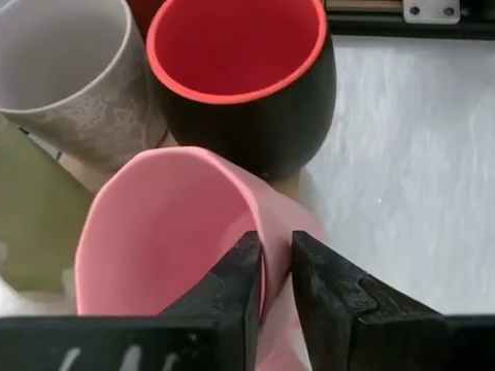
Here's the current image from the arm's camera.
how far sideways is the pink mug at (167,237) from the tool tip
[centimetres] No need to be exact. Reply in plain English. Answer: 5 cm to the left to line up with the pink mug at (167,237).
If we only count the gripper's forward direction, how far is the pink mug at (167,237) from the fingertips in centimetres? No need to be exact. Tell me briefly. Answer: About 4 cm.
